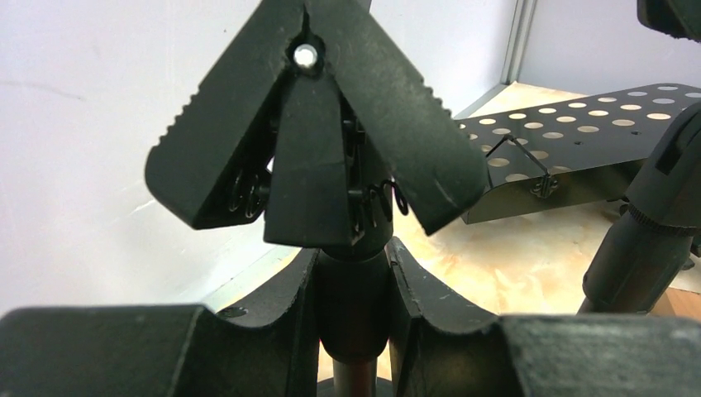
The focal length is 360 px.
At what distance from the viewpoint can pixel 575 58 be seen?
27.06 inches

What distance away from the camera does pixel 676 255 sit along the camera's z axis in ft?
0.400

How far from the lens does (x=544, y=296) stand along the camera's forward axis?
0.931ft

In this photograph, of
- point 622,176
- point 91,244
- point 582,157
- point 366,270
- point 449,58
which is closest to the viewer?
point 366,270

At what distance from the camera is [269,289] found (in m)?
0.090

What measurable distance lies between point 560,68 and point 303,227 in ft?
2.660

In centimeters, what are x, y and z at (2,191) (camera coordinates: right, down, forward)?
(-18.2, -0.4, 18.2)

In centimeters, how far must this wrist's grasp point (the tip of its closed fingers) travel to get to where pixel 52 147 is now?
17.7

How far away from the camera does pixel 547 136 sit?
42.1 cm

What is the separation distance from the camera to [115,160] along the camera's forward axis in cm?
21.9

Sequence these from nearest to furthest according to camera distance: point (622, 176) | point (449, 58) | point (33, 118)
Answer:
point (33, 118), point (622, 176), point (449, 58)

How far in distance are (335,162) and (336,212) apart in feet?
0.033

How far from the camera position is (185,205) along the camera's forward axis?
0.063 meters

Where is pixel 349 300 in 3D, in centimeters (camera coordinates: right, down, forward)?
(-0.2, 3.0, 10.5)

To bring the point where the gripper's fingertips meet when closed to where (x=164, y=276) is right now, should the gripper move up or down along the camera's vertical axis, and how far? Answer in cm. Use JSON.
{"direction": "down", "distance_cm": 4.1}

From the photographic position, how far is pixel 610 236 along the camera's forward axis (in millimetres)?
136

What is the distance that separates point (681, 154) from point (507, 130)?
1.219ft

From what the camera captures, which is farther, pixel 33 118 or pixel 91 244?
pixel 91 244

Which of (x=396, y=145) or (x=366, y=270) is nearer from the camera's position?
(x=396, y=145)

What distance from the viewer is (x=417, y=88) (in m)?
0.065

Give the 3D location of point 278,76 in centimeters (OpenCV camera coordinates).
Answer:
(-1.5, -2.3, 6.7)

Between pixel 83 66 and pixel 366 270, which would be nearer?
pixel 366 270

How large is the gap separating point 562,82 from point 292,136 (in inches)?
31.97

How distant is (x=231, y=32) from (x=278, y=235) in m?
0.232

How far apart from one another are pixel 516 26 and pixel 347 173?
784 mm

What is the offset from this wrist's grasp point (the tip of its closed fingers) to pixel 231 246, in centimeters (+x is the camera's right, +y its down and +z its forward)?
(-11.1, 2.4, 16.9)

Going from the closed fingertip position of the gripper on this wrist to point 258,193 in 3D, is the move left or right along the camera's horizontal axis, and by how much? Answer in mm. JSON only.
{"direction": "left", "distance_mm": 21}
